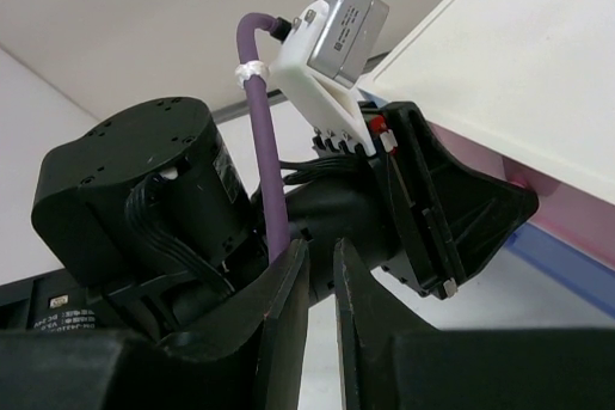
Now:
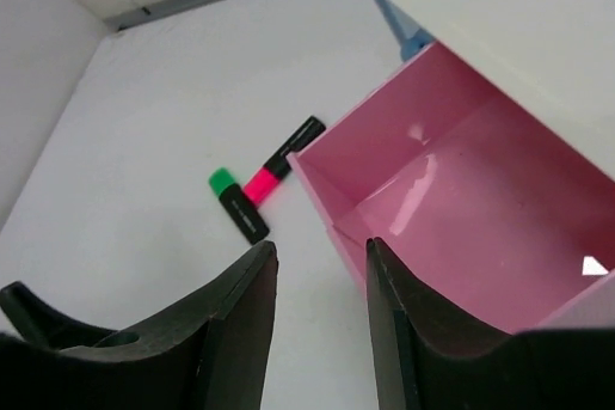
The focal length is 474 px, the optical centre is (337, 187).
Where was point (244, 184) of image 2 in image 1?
hidden
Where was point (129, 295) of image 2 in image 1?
hidden
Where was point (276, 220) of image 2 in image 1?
hidden
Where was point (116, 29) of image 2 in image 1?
hidden
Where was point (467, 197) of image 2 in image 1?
hidden
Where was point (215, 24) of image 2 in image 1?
[228, 139]
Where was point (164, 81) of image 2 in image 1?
hidden
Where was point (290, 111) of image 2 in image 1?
hidden
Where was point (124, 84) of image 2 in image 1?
hidden
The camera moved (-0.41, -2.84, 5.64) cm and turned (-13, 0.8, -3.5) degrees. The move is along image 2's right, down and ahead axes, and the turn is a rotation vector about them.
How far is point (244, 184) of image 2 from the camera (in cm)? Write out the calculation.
Same point in image 1: hidden, so can't triangulate
Depth by eye ≈ 49.7 cm
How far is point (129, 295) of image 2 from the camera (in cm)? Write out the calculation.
Same point in image 1: hidden, so can't triangulate
Depth by eye ≈ 50.2 cm
